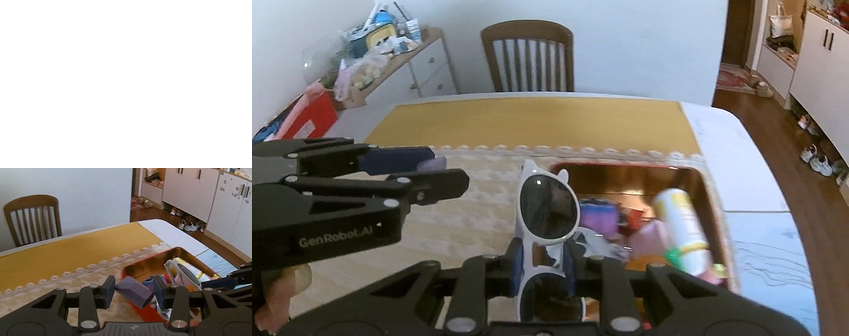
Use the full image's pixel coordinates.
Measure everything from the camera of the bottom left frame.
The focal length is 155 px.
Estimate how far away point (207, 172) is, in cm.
175.1
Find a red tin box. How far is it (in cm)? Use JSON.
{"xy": [145, 262], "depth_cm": 34.8}
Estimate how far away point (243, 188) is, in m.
1.41
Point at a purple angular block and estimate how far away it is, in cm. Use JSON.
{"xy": [133, 291], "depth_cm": 12.3}
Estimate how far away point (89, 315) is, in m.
0.07
